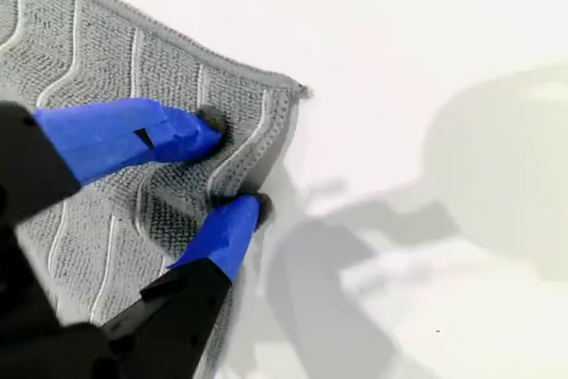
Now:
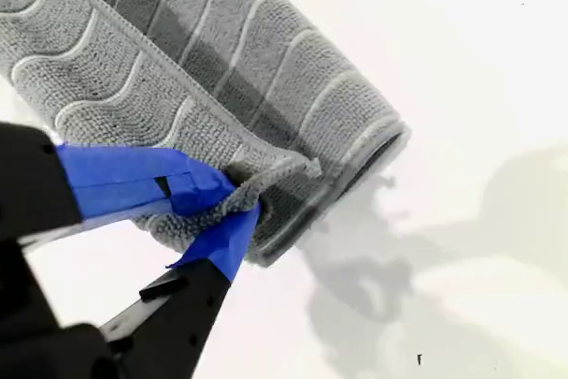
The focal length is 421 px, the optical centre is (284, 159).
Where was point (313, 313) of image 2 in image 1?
out of view
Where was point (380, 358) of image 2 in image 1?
out of view
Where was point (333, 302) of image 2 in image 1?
out of view
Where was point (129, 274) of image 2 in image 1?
out of view
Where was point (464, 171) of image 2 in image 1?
out of view
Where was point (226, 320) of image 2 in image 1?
out of view
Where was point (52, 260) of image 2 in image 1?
out of view
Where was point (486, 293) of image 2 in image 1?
out of view
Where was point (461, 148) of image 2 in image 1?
out of view
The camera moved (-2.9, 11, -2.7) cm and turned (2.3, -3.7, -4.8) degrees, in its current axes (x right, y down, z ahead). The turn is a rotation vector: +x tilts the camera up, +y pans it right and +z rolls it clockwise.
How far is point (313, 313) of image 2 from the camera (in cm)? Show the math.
In image 1: out of view, so can't triangulate
Estimated depth ≈ 21.0 cm
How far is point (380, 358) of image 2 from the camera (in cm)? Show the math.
In image 1: out of view, so can't triangulate
Estimated depth ≈ 19.8 cm
